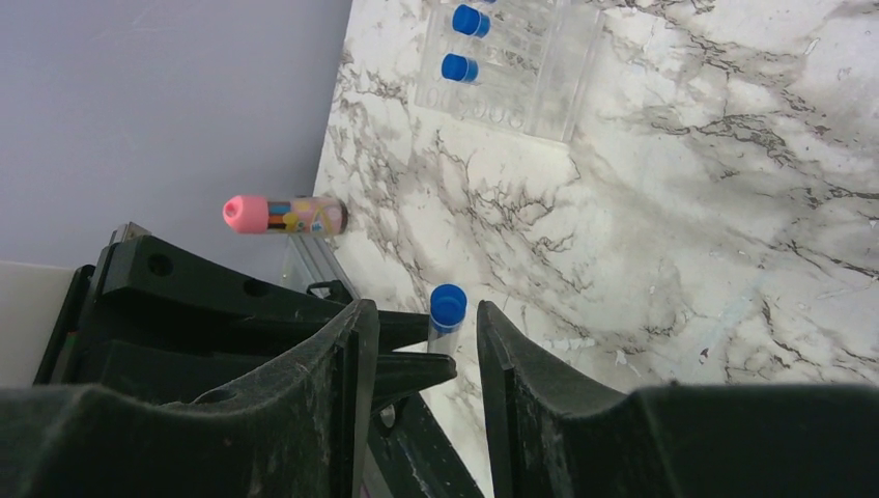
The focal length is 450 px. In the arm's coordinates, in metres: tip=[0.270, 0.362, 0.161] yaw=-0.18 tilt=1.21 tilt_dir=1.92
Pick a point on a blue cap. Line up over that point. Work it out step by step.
Blue cap: at (459, 66)
Spot straight below the gripper: (659, 296)
Error right in the picture ≈ -0.052 m
Error up in the picture ≈ 0.120 m
Picture right, in the arm's axes = (cos(yaw), sin(yaw)) = (cos(-0.18), sin(-0.18)) = (0.984, -0.179)
Picture up, in the arm's axes = (-sin(yaw), cos(yaw)) = (0.179, 0.984)
Move = error right × picture right + error up × picture up = -0.052 × (0.984, -0.179) + 0.120 × (0.179, 0.984) = (-0.030, 0.127) m
Target = tip + move = (0.270, 0.362) + (-0.030, 0.127) = (0.240, 0.489) m
Length of the move = √((-0.030)² + 0.127²) = 0.130 m
Lined up before the move (within 0.02 m)? 0.130 ≥ 0.02, so no
